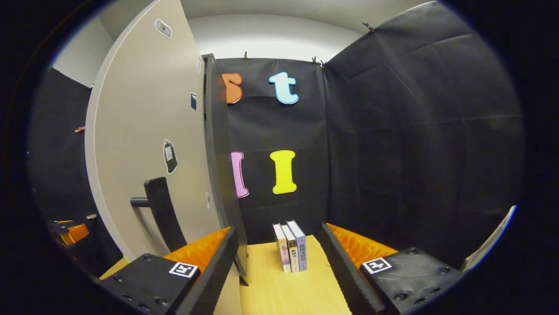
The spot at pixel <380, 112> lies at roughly 60.7 cm from the camera.
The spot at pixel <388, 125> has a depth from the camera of 57.7 cm.
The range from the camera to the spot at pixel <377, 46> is 49.9 cm.
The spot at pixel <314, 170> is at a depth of 97.8 cm.
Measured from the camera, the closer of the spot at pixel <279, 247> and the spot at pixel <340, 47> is the spot at pixel <279, 247>.
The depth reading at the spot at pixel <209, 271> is 7.0 cm.
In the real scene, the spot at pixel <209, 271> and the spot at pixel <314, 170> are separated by 94.2 cm, point to point.
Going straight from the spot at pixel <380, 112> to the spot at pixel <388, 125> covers 7.3 cm.
